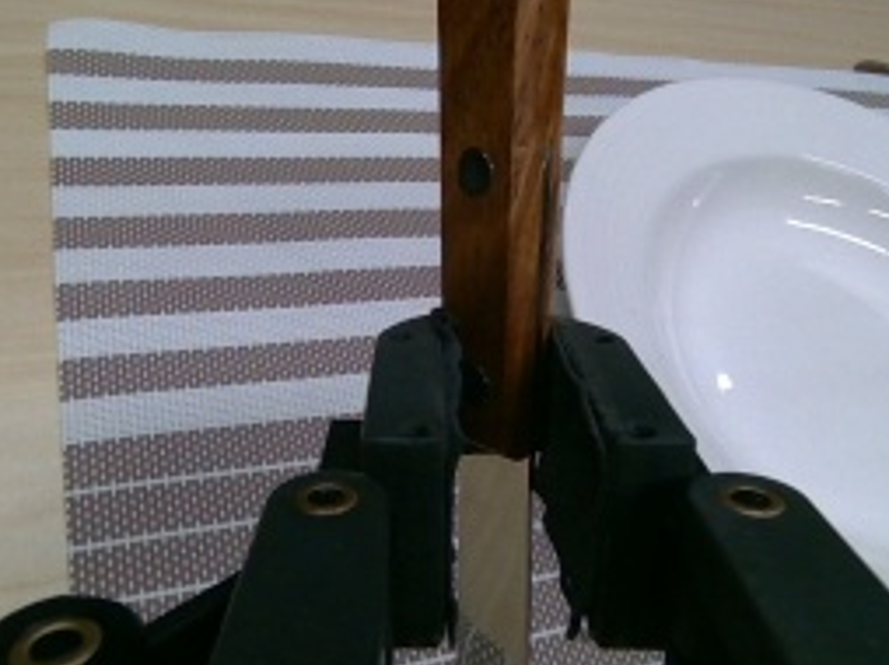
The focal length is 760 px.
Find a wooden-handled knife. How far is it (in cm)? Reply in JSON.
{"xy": [495, 187], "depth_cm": 8.9}
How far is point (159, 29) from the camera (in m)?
0.255
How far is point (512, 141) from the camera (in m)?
0.085
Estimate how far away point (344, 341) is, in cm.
20.8
